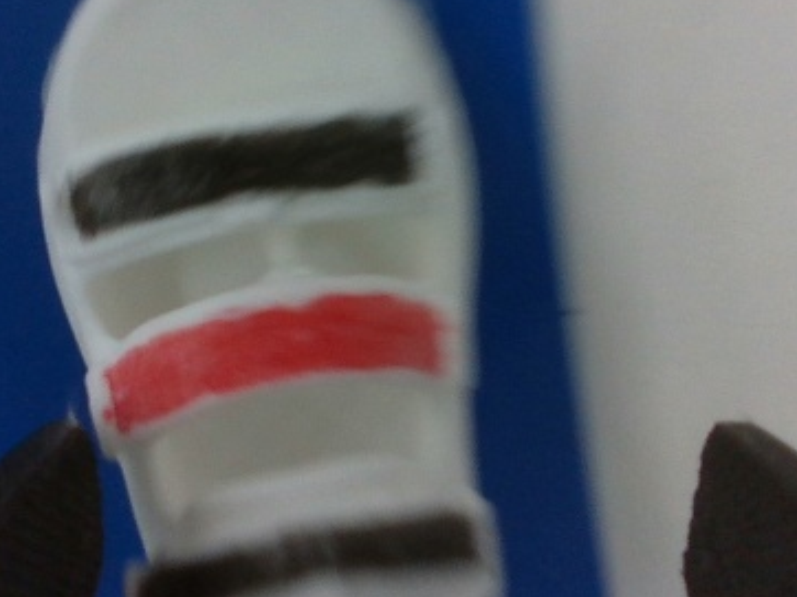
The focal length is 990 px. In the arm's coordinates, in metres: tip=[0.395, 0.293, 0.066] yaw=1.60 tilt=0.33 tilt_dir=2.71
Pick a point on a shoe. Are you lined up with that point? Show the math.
Shoe: at (260, 252)
Spot straight below the gripper: (392, 502)
Offset right in the image ~ -0.016 m
Offset up in the image ~ 0.030 m
Image right, in the arm's axes = (cos(yaw), sin(yaw)) = (cos(1.60), sin(1.60)) = (-0.029, 1.000)
Image up, in the arm's axes = (-sin(yaw), cos(yaw)) = (-1.000, -0.029)
Move = offset right * image right + offset up * image up = -0.016 * (-0.029, 1.000) + 0.030 * (-1.000, -0.029) = (-0.030, -0.017) m
Goal = tip + move = (0.395, 0.293) + (-0.030, -0.017) = (0.365, 0.276) m
Length of the move = sqrt((-0.030)**2 + (-0.017)**2) = 0.034 m
Lined up (within 0.02 m)? 0.034 >= 0.02, so no
